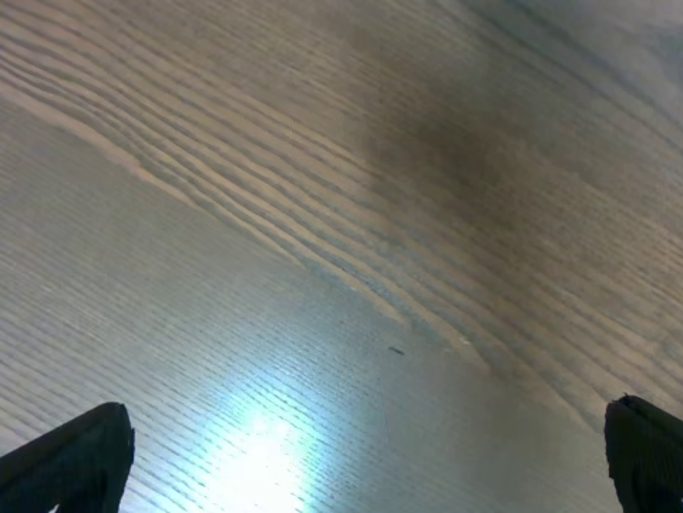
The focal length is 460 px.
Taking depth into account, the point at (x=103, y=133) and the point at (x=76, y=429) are 27.7 cm apart.
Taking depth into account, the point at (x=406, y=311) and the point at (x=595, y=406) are 14.1 cm apart.
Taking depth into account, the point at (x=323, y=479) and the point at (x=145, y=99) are 27.1 cm apart.
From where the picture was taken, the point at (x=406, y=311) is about 29.8 cm away.
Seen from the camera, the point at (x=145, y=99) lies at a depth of 31.3 cm.
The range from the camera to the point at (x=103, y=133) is 31.3 cm.
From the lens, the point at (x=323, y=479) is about 29.5 cm away.
